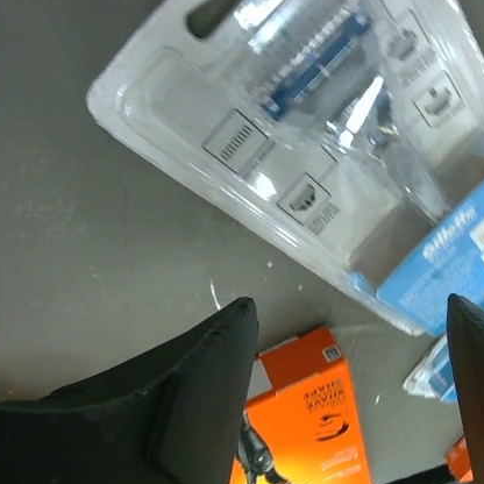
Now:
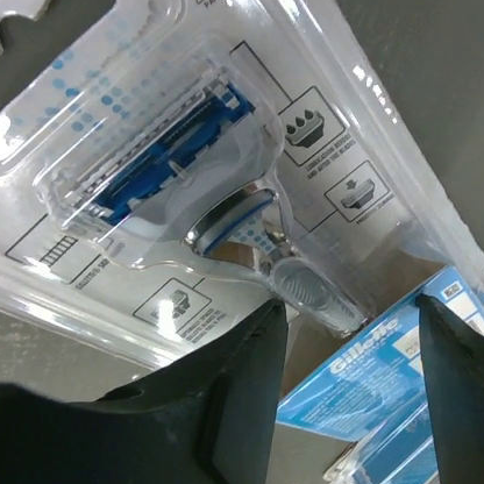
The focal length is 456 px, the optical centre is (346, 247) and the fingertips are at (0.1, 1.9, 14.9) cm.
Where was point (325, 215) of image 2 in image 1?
[413, 119]
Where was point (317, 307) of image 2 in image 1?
[415, 191]
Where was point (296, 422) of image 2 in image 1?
[394, 304]
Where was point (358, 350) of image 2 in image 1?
[444, 236]
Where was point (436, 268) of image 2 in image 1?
out of view
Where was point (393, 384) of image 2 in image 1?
[469, 277]
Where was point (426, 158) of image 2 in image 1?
out of view
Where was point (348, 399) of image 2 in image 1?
[434, 287]
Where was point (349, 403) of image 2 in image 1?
[434, 291]
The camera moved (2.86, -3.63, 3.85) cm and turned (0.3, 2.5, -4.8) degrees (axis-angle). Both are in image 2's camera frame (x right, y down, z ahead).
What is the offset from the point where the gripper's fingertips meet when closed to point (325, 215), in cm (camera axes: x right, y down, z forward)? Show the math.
Match in image 1: (413, 119)
Lens distortion: small
Corrected for the turn = (413, 119) rotated by (-0.3, -2.5, 4.8) degrees = (403, 127)
Disparity in y = 127 − 215 = -88 px
Pixels from centre = 127 − 247 = -120 px
Depth = (focal length × move down − pixels from centre × move ahead) ÷ disparity = (456 × (-3.63) − (-120) × 3.85) ÷ (-88) = (-1655.28 − (-462)) ÷ (-88) = -1193.28 ÷ (-88) = 13.6 cm
Right of the camera = (x − centre x) × depth ÷ focal length = (325 − 346) × 13.6 ÷ 456 = -0.6 cm
Down from the camera = (y − centre y) × depth ÷ focal length = (215 − 247) × 13.6 ÷ 456 = -1.0 cm
Offset = (right, down, depth) − fingertips = (-0.6, -1.0, 13.6) − (0.1, 1.9, 14.9) = (-0.7, -2.9, -1.3) cm
If I closed now, would that point be between the fingertips? no
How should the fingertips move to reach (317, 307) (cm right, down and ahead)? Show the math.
Match in image 1: (415, 191)
Lens distortion: small
Corrected for the turn = (415, 191) rotated by (-0.3, -2.5, 4.8) degrees = (399, 199)
Disparity in y = 199 − 307 = -108 px
Pixels from centre = 199 − 247 = -48 px
Depth = (focal length × move down − pixels from centre × move ahead) ÷ disparity = (456 × (-3.63) − (-48) × 3.85) ÷ (-108) = (-1655.28 − (-184.8)) ÷ (-108) = -1470.48 ÷ (-108) = 13.6 cm
Right of the camera = (x − centre x) × depth ÷ focal length = (317 − 346) × 13.6 ÷ 456 = -0.9 cm
Down from the camera = (y − centre y) × depth ÷ focal length = (307 − 247) × 13.6 ÷ 456 = 1.8 cm
Offset = (right, down, depth) − fingertips = (-0.9, 1.8, 13.6) − (0.1, 1.9, 14.9) = (-1.0, -0.1, -1.3) cm
If I closed now, would that point be between the fingertips? maybe
